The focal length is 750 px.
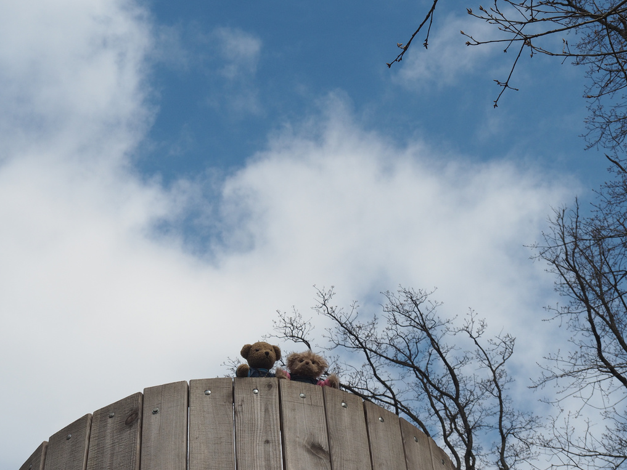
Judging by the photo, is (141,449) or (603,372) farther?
(603,372)

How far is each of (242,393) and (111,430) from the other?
0.54 meters

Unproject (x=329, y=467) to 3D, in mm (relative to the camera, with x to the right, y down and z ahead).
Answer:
(62, 911, 2941)

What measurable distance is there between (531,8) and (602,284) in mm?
7441

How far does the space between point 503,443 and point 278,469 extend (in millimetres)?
8313

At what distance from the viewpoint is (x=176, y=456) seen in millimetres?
2833

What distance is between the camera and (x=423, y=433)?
350 centimetres

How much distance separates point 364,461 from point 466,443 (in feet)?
25.5

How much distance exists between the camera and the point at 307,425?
3008 mm

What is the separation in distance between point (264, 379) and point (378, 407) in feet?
1.91

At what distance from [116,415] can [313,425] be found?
0.79 meters

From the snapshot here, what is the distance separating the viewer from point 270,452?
289cm

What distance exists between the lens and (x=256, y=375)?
16.8ft

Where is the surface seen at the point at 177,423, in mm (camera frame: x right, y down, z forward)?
(-526, 731, 2908)

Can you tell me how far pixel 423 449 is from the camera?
340 cm

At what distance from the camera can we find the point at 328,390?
3.14 metres

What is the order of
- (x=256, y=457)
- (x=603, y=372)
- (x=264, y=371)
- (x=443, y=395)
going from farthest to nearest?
(x=443, y=395) > (x=603, y=372) > (x=264, y=371) > (x=256, y=457)

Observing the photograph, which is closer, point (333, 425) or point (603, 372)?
point (333, 425)

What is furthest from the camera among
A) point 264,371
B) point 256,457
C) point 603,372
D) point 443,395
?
point 443,395

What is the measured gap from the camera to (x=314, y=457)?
2.94 m

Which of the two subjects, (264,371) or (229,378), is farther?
(264,371)

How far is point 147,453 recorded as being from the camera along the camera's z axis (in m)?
2.86

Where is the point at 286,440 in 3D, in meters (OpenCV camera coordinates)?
(-0.11, 0.80, 2.93)
